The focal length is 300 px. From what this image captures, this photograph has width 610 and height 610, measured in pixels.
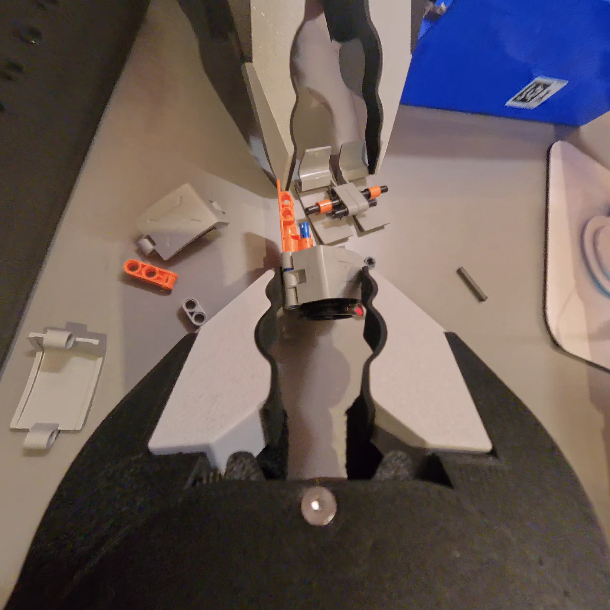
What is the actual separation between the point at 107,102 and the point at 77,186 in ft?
0.172

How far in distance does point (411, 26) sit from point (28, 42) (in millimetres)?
184

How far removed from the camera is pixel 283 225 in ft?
0.491

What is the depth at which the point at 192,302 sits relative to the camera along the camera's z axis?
0.161 metres

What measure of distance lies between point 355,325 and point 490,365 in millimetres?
113

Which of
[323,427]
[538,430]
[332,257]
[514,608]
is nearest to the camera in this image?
[514,608]

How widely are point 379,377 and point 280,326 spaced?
10.3cm

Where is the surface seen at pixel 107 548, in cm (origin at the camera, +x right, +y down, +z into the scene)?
(-2.9, 3.6, 4.8)

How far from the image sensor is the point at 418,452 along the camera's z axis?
0.063 m

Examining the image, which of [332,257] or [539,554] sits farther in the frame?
[332,257]

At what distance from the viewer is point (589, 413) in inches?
9.29

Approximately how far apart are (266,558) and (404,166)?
24.7 cm

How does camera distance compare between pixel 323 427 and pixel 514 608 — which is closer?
pixel 514 608

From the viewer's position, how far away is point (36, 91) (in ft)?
0.464

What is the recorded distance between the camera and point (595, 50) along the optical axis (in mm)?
204

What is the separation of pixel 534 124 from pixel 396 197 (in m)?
0.212

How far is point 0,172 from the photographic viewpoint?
5.18 inches

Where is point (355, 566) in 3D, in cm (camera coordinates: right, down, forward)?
(0.8, 3.7, 4.3)

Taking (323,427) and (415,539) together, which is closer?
(415,539)

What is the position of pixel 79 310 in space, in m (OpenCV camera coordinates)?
(-0.105, 0.002, 0.146)

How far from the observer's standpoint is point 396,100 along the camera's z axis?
0.554 feet

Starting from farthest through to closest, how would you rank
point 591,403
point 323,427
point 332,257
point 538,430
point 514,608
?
1. point 591,403
2. point 323,427
3. point 332,257
4. point 538,430
5. point 514,608

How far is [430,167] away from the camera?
235 mm
